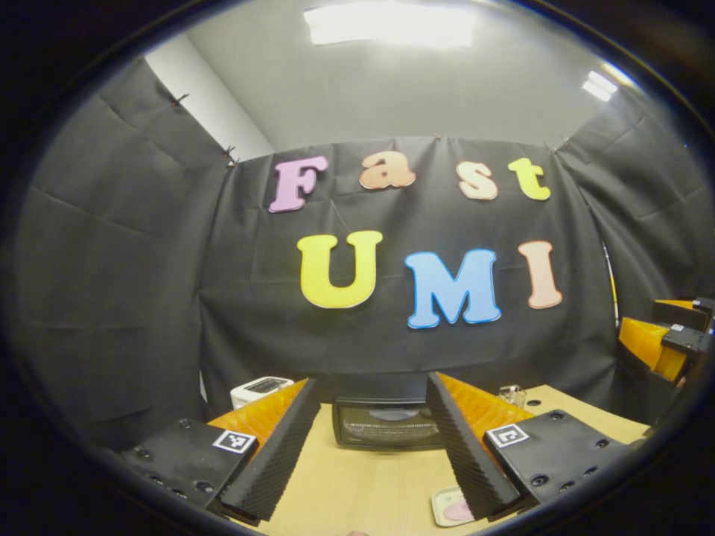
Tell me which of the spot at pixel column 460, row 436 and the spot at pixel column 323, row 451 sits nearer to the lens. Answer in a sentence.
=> Looking at the spot at pixel column 460, row 436 and the spot at pixel column 323, row 451, the camera sits closer to the spot at pixel column 460, row 436.
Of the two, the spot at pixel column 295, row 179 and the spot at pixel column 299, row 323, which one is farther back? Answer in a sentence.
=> Between the spot at pixel column 295, row 179 and the spot at pixel column 299, row 323, the one lying at greater depth is the spot at pixel column 295, row 179.
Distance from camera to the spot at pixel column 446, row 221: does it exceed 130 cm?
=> no
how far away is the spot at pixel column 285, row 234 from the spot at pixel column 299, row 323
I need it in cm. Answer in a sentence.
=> The distance of the spot at pixel column 299, row 323 from the spot at pixel column 285, row 234 is about 44.6 cm.
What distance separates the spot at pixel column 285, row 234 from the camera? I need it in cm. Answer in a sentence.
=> In camera coordinates, the spot at pixel column 285, row 234 has a depth of 101.9 cm.
